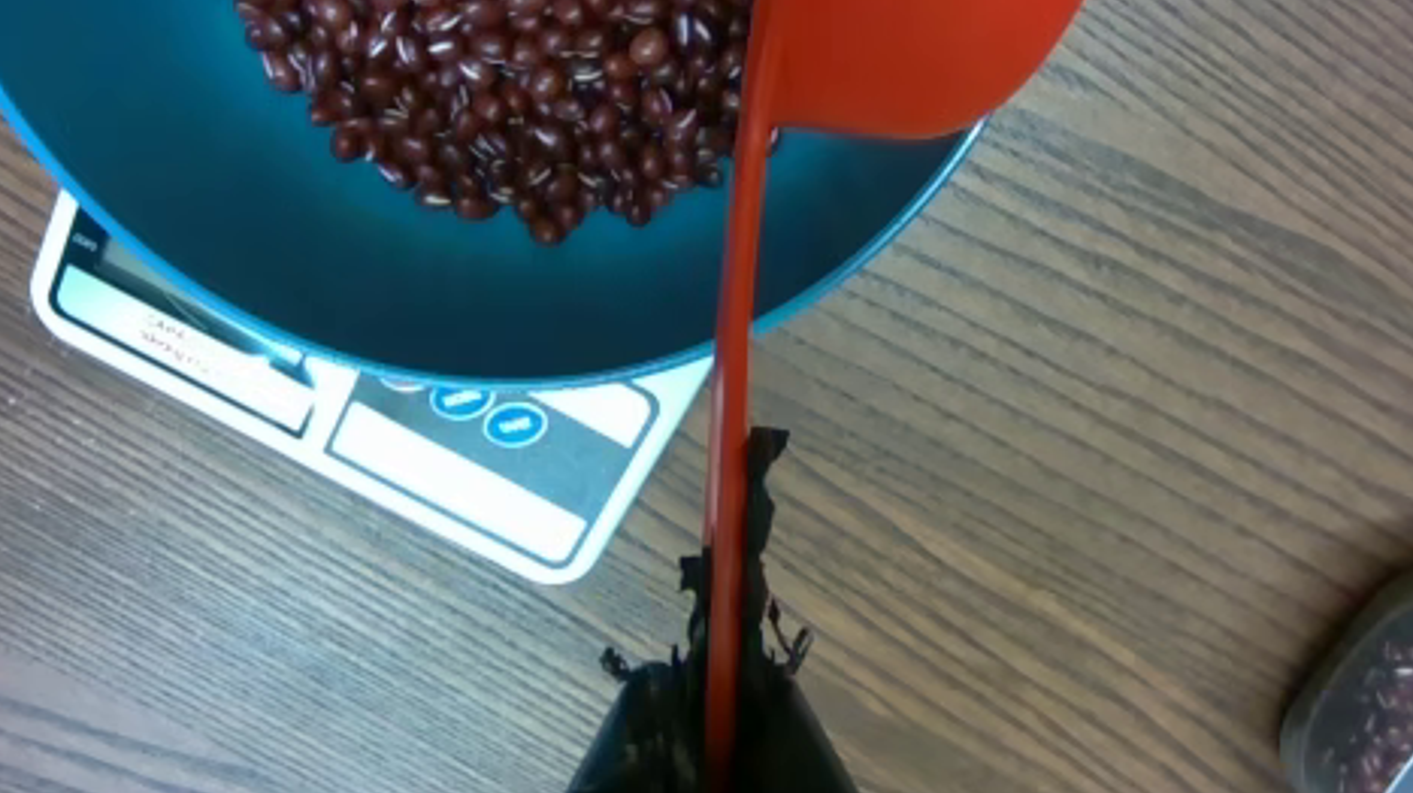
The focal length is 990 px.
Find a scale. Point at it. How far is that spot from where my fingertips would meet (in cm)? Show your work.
Where the fingertips would meet: at (737, 719), depth ≈ 9.5 cm
Scale: at (515, 470), depth ≈ 24.4 cm
Forward = object depth − fingertip depth = 24.4 − 9.5 = 14.9 cm
Right of the fingertips ≈ -5.5 cm
Down from the fingertips ≈ -0.7 cm
Distance = √(forward² + right² + down²) = √(14.9² + (-5.5)² + (-0.7)²) = 15.9 cm
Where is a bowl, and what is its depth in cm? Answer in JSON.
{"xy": [428, 298], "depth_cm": 17.6}
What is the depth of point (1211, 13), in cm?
24.2
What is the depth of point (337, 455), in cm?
24.5
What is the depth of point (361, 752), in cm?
27.9
